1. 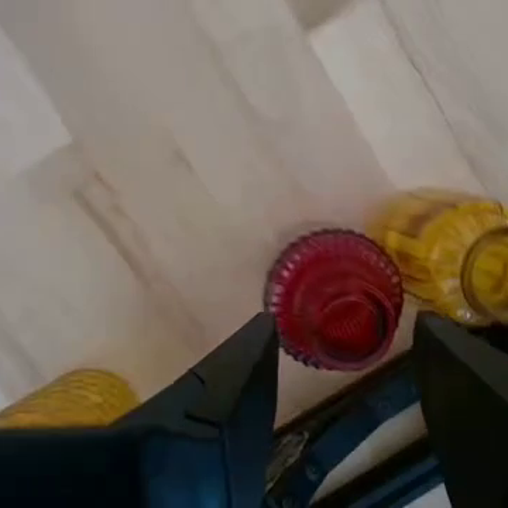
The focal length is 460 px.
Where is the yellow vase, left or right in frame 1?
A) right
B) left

A

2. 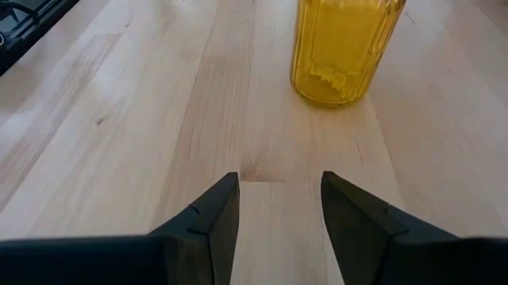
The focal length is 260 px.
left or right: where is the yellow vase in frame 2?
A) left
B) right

B

